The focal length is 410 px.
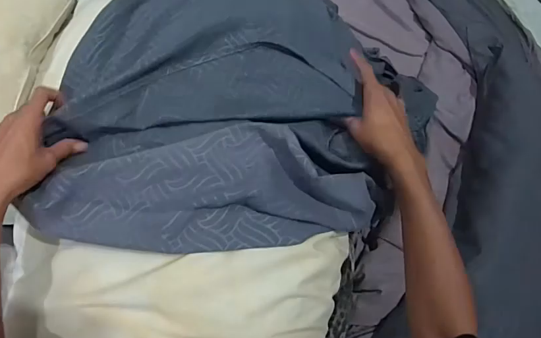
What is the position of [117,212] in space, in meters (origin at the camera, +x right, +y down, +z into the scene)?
(-0.155, 0.047, 0.397)

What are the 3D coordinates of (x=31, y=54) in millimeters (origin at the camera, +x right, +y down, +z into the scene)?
(-331, -162, 486)

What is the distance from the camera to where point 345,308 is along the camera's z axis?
582 millimetres

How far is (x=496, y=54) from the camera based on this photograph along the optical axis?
760 millimetres

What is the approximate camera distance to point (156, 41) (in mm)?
424

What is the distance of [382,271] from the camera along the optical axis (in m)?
0.594

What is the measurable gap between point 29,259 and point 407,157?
1.481 feet

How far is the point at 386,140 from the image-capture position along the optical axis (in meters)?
0.442

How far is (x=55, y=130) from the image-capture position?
0.372 metres

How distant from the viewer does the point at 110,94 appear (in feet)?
1.291

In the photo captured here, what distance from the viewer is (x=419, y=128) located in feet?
2.247

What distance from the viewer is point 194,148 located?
15.94 inches

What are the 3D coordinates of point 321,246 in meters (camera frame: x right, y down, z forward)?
(0.056, 0.080, 0.425)

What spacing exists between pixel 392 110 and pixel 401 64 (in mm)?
430

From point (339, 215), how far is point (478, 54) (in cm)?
61.9
